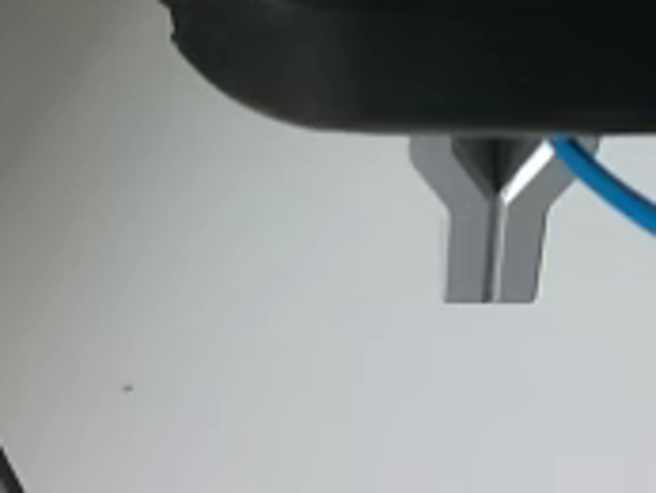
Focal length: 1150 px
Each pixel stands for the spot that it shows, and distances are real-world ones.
straight-line distance the spot at pixel x=32, y=381 to the spot at pixel x=191, y=339 = 23 centimeters
the spot at pixel x=100, y=468 camera distance = 142 centimeters
closer: the spot at pixel x=638, y=309 or the spot at pixel x=32, y=381 = the spot at pixel x=638, y=309
the spot at pixel x=346, y=381 camera distance = 138 centimeters
the spot at pixel x=111, y=381 distance from the spot at pixel x=638, y=309 = 67 centimeters
camera-to-spot at pixel x=111, y=381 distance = 151 centimeters
measured distance the spot at pixel x=346, y=381 to the spot at pixel x=100, y=468 = 32 centimeters
depth at the spot at pixel x=191, y=339 = 150 centimeters
